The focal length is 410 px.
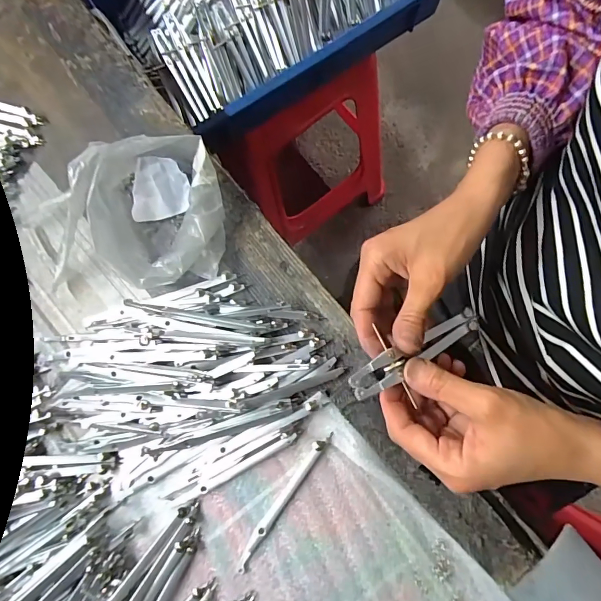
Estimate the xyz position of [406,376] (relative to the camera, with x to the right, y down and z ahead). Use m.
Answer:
(0.068, 0.049, 0.263)

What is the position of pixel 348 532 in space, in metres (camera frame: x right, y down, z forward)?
(0.038, 0.181, 0.317)

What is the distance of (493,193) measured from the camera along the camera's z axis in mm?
266

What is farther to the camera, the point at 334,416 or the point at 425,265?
the point at 334,416

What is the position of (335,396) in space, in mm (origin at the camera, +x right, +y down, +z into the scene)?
(28, 77, 327)

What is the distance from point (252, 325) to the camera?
0.344 m

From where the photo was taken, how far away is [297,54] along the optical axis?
529mm

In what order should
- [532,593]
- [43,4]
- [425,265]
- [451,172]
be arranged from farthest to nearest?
[451,172]
[43,4]
[532,593]
[425,265]

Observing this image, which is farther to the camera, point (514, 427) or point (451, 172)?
point (451, 172)

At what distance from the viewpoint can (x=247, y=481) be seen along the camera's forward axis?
0.332 m

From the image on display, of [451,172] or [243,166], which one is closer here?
[243,166]

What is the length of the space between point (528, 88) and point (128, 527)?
446 mm

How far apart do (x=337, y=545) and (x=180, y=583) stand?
12.6 centimetres

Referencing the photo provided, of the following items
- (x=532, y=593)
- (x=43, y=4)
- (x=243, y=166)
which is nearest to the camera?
(x=532, y=593)

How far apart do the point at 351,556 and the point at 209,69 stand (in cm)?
54.5

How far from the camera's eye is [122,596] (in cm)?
30.5

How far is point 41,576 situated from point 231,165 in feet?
1.724

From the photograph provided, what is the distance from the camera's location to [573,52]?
0.274 m

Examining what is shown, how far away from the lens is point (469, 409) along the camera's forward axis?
241 millimetres

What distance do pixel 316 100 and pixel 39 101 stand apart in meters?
0.354

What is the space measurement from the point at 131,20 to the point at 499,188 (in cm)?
56.0

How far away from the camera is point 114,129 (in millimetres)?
408

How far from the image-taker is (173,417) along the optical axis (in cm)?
33.6
